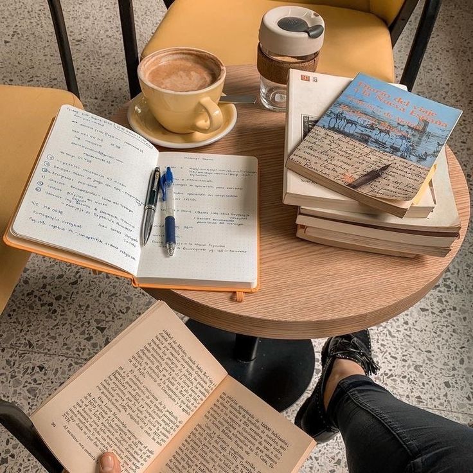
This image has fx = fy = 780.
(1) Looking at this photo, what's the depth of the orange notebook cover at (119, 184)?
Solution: 31.8 in
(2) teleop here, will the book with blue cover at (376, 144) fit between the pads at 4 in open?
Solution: no
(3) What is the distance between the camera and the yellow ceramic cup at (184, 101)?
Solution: 33.1 in
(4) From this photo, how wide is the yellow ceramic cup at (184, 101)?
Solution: 4.3 in
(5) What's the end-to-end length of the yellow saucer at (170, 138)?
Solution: 4.7 in
